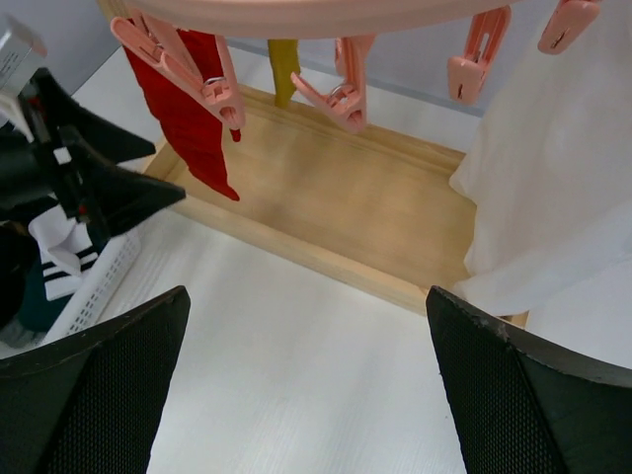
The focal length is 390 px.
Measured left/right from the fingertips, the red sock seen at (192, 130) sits 4.0 inches left.
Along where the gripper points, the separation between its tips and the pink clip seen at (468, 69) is 4.1 inches.
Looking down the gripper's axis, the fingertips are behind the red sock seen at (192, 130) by 8.0 inches.
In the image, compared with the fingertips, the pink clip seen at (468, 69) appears higher.
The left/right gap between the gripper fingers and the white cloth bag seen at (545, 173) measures 8.2 inches right.
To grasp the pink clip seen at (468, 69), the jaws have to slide right.
